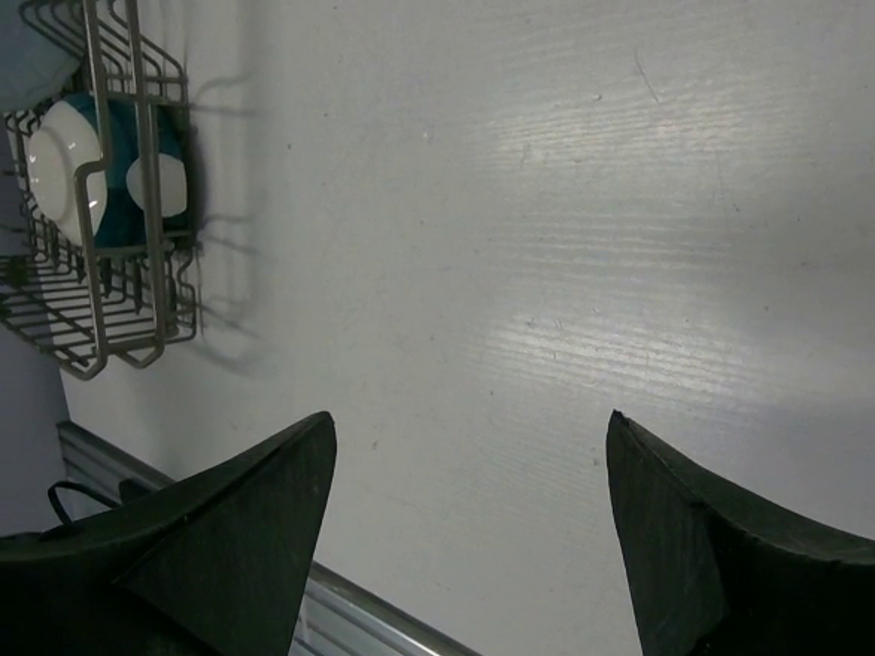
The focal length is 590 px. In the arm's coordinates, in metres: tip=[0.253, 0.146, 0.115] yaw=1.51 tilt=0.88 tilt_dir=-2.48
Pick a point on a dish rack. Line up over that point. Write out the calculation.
Dish rack: at (97, 298)
Spot straight below the gripper: (645, 349)
Gap right in the picture ≈ -0.290 m
Gap up in the picture ≈ 0.002 m
Picture right, in the arm's axes = (cos(yaw), sin(yaw)) = (cos(1.51), sin(1.51)) = (0.061, 0.998)
Picture up, in the arm's axes = (-sin(yaw), cos(yaw)) = (-0.998, 0.061)
Move = gap right * picture right + gap up * picture up = -0.290 * (0.061, 0.998) + 0.002 * (-0.998, 0.061) = (-0.020, -0.289) m
Target = tip + move = (0.253, 0.146) + (-0.020, -0.289) = (0.233, -0.143) m
Length of the move = sqrt((-0.020)^2 + (-0.289)^2) = 0.290 m
Lined up to begin with (within 0.02 m)? 0.290 >= 0.02, so no
